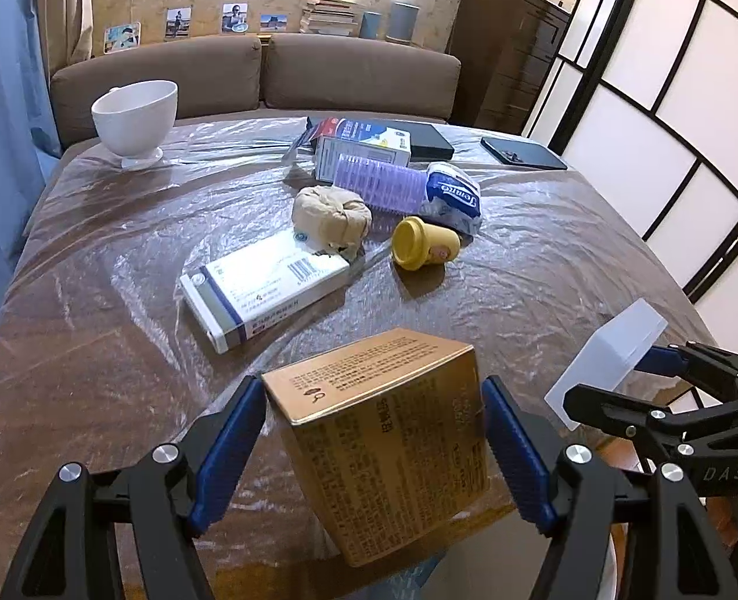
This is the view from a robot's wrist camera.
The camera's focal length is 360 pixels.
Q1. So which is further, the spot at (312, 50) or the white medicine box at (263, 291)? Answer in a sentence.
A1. Of the two, the spot at (312, 50) and the white medicine box at (263, 291), the farther is the spot at (312, 50).

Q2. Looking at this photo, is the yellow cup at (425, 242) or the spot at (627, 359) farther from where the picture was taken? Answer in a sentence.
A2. Of the yellow cup at (425, 242) and the spot at (627, 359), the more distant from the viewpoint is the yellow cup at (425, 242).

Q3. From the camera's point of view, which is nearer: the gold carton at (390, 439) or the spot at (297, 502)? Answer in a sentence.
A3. The gold carton at (390, 439) and the spot at (297, 502) differ in depth, and the closer of them is the gold carton at (390, 439).

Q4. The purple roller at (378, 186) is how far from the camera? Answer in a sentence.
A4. The purple roller at (378, 186) has a depth from the camera of 25.9cm.

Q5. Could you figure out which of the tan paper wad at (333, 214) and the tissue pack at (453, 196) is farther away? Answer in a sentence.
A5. Out of the tan paper wad at (333, 214) and the tissue pack at (453, 196), the one further from the camera is the tissue pack.

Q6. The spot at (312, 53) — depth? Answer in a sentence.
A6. The depth of the spot at (312, 53) is 121.5cm.

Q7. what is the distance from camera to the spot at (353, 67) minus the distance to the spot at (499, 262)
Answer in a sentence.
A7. From the viewpoint, the spot at (353, 67) is farther than the spot at (499, 262) by approximately 103.4cm.

